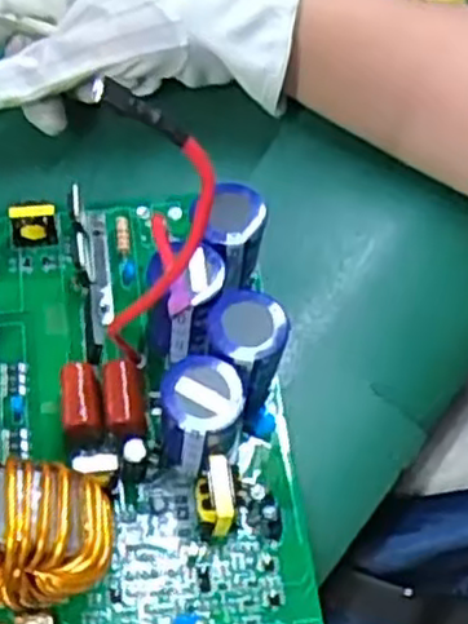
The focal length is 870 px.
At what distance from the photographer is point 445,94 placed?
0.394 meters

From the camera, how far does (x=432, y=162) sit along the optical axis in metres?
0.415

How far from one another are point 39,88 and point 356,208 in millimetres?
153

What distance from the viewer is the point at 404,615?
464 mm

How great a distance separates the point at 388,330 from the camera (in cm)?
39.3

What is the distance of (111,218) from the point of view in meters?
0.390

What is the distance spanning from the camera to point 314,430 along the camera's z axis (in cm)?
36.4

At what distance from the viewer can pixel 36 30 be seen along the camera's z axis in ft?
1.219

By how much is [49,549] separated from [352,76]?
0.809 feet

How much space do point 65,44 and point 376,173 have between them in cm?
15.6

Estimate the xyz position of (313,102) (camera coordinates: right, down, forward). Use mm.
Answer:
(35, -97, 416)

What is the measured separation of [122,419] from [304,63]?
0.606ft

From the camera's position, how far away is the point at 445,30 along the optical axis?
0.392m

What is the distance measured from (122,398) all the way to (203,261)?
0.060 m

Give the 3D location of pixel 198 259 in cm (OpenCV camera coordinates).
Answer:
(-1.4, -2.0, 32.9)

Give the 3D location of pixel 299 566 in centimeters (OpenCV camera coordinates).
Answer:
(2.4, 9.6, 33.4)

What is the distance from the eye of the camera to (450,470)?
52.7 cm
